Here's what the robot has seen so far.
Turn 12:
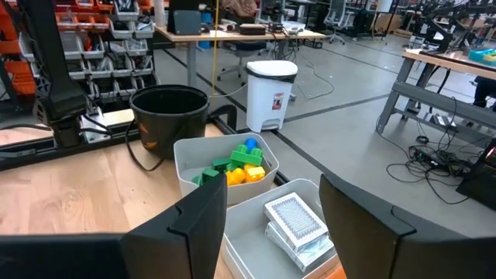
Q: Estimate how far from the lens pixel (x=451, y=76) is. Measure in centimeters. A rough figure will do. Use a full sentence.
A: From the look of it, pixel (x=451, y=76) is 278 cm from the camera.
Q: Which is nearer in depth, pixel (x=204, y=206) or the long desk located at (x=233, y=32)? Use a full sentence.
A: Between the long desk located at (x=233, y=32) and pixel (x=204, y=206), the nearer to the camera turns out to be pixel (x=204, y=206).
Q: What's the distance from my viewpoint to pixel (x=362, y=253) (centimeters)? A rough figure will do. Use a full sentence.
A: Pixel (x=362, y=253) has a depth from the camera of 7 cm.
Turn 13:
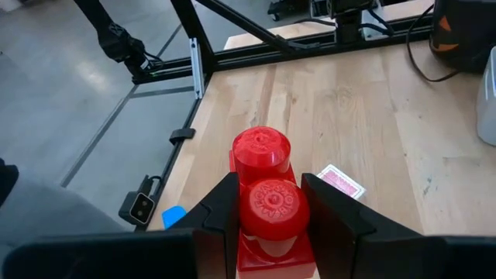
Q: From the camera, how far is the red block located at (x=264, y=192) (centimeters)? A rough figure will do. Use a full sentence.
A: The distance from the camera to the red block located at (x=264, y=192) is 9 cm.
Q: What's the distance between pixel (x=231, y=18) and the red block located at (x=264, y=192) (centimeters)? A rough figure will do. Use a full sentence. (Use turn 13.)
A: A straight line from pixel (x=231, y=18) to the red block located at (x=264, y=192) would be 58 cm long.
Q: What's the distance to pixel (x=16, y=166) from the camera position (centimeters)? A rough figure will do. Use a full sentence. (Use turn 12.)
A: Pixel (x=16, y=166) lies at roughly 53 cm from the camera.
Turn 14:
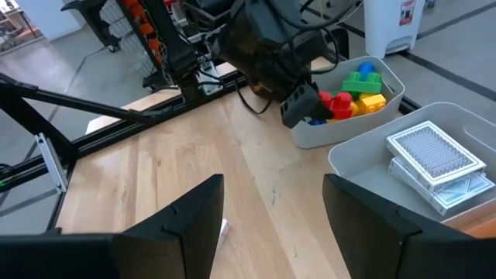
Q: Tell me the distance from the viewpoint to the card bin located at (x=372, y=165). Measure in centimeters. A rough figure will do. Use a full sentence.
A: Looking through the camera, the card bin located at (x=372, y=165) is about 39 cm away.
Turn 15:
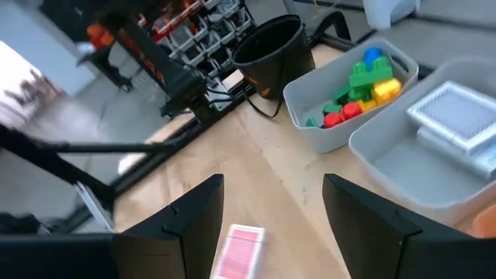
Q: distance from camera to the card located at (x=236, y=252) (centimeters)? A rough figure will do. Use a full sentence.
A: Looking through the camera, the card located at (x=236, y=252) is about 39 cm away.
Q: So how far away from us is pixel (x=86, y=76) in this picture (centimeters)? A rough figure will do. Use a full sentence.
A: Seen from the camera, pixel (x=86, y=76) lies at a depth of 459 cm.
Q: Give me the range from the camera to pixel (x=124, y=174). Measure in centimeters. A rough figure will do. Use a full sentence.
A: Looking through the camera, pixel (x=124, y=174) is about 74 cm away.
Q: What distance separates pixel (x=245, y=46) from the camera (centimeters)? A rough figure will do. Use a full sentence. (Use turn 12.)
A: The camera sees pixel (x=245, y=46) at a depth of 303 cm.
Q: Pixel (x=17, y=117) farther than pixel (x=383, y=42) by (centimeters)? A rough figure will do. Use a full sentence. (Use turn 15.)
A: The front-to-back separation from pixel (x=383, y=42) back to pixel (x=17, y=117) is 409 cm.
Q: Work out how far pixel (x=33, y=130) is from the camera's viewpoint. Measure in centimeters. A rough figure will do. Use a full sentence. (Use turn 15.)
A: The z-distance from the camera to pixel (x=33, y=130) is 479 cm.
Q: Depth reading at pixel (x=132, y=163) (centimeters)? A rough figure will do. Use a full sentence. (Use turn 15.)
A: The z-distance from the camera to pixel (x=132, y=163) is 77 cm.
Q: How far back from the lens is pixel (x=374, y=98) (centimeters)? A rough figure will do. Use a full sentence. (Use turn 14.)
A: The z-distance from the camera to pixel (x=374, y=98) is 42 cm.
